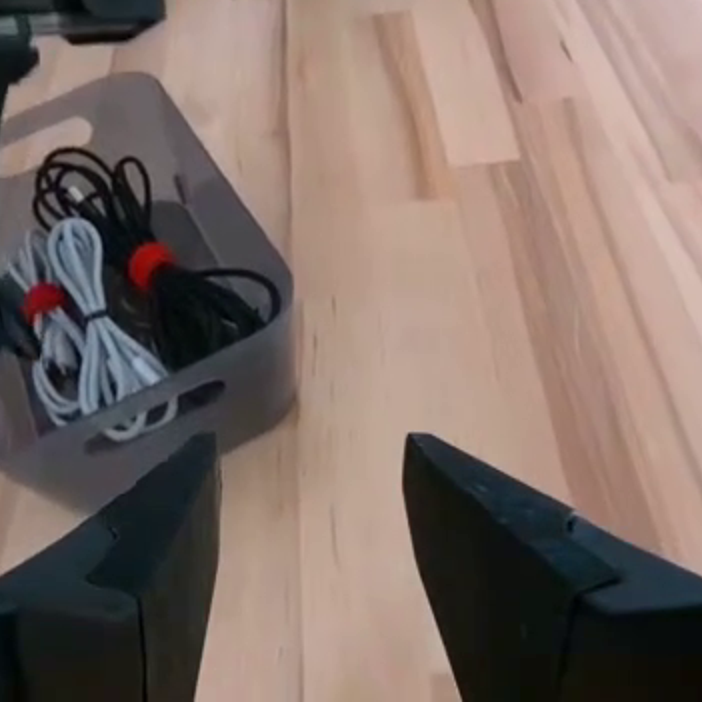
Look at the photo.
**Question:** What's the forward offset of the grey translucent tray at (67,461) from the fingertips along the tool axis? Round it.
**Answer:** To be level with the grey translucent tray at (67,461), the gripper must still advance 0.12m.

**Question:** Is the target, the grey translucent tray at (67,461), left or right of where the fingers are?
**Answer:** The grey translucent tray at (67,461) lies to the gripper's left.

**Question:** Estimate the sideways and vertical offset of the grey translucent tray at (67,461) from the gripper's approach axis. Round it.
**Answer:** To center the grey translucent tray at (67,461) on the tool axis, the gripper moves 0.08m left and 0.07m down.

